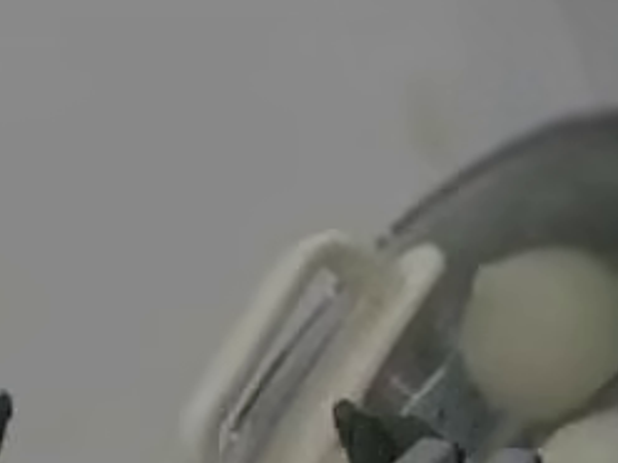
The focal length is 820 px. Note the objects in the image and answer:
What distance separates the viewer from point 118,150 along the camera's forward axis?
63.5cm

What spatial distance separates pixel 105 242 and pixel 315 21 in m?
0.267

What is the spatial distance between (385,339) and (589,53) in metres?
0.569

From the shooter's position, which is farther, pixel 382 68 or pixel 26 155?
pixel 382 68

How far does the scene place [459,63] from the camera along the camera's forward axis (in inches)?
30.37

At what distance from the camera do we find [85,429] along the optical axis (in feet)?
1.970

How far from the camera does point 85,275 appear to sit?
2.013 feet

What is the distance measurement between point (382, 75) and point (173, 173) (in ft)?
0.690

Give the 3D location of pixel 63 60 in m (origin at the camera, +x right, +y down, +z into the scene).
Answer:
(-0.194, -0.136, 0.626)

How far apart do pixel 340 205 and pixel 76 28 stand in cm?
26.3

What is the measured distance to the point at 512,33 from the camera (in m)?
0.799

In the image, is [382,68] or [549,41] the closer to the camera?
[382,68]

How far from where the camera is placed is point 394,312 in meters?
0.358

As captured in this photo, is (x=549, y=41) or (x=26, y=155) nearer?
(x=26, y=155)

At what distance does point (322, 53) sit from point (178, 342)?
0.277 metres

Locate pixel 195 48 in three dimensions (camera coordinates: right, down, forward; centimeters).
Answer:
(-9.5, -15.1, 67.2)

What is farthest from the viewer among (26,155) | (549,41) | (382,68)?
(549,41)

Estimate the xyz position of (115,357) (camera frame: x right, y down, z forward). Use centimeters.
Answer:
(-14.8, 9.7, 61.6)

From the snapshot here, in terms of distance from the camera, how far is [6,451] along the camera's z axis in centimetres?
57.4

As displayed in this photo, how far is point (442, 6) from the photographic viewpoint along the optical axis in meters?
0.771

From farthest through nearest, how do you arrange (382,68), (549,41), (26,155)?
(549,41)
(382,68)
(26,155)

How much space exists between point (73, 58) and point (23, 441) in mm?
299

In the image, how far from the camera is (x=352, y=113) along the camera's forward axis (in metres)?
0.722
